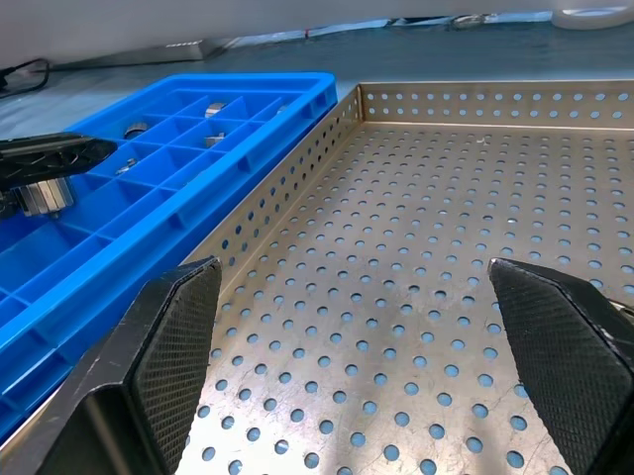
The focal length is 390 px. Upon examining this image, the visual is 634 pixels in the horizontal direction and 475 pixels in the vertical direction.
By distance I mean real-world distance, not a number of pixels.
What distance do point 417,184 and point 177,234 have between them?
0.594 feet

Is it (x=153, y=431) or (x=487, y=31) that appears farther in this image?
(x=487, y=31)

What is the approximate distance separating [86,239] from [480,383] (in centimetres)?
24.2

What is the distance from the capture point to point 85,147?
272mm

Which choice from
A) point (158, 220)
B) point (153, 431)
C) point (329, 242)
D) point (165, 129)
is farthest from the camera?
point (165, 129)

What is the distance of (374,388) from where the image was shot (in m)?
0.183

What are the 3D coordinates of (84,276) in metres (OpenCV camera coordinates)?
(-0.110, 0.017, 0.189)

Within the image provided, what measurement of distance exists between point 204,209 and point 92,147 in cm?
10.3

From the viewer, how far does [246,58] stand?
69.7 cm

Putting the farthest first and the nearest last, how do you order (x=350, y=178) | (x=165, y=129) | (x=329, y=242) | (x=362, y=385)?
1. (x=165, y=129)
2. (x=350, y=178)
3. (x=329, y=242)
4. (x=362, y=385)

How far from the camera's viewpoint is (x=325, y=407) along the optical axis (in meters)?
0.180

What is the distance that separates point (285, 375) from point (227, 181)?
5.24 inches

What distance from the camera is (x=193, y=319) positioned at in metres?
0.082

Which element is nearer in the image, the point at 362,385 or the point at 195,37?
the point at 362,385

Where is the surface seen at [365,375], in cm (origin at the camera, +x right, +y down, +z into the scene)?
(2.6, 6.5, 18.9)

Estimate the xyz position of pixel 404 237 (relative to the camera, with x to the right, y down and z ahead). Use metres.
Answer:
(0.062, -0.002, 0.260)

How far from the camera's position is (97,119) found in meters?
0.393

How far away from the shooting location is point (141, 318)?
0.227 ft

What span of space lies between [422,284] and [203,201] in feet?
0.467

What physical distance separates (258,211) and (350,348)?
116mm

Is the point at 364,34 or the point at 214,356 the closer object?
the point at 214,356

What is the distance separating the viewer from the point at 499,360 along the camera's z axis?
0.183 metres

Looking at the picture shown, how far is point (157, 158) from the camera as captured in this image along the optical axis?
1.115ft
